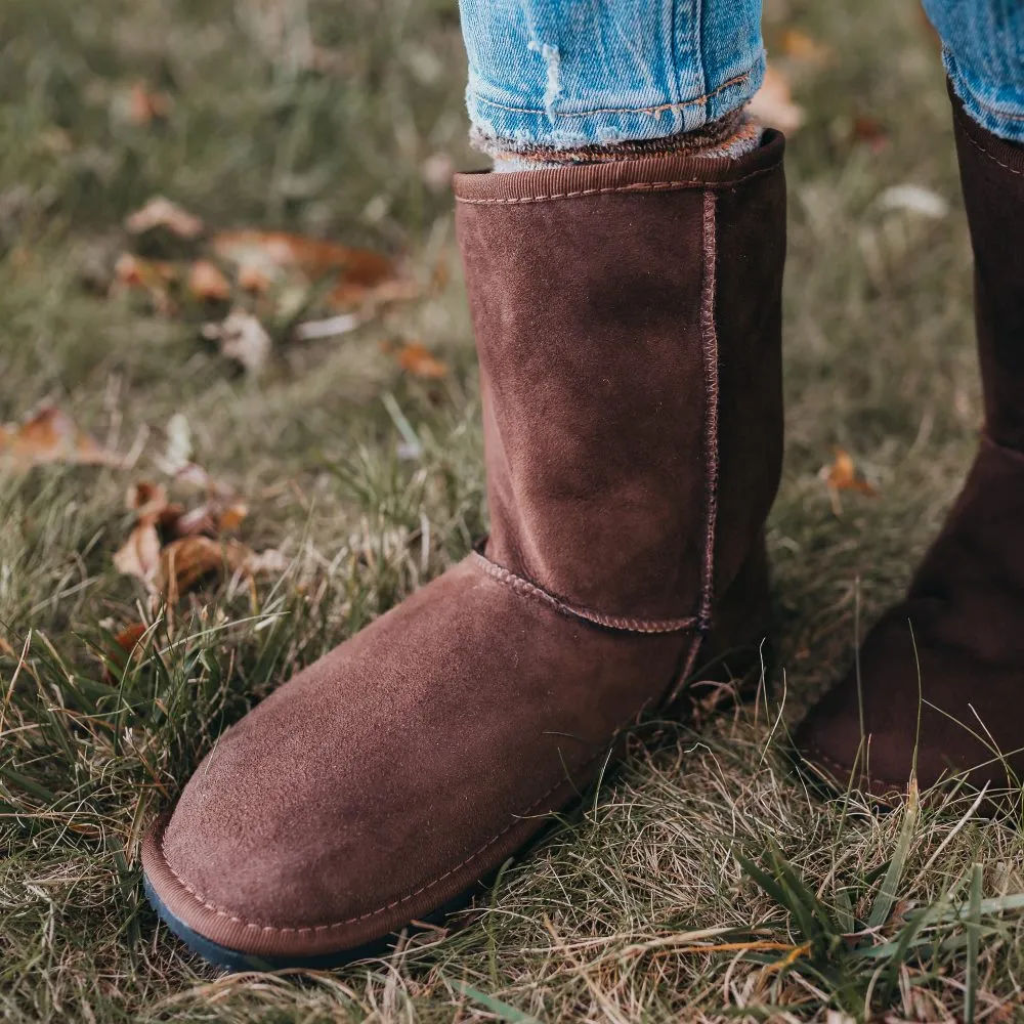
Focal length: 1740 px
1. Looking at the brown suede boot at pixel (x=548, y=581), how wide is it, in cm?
11.1
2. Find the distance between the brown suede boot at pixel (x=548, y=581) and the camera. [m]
0.694
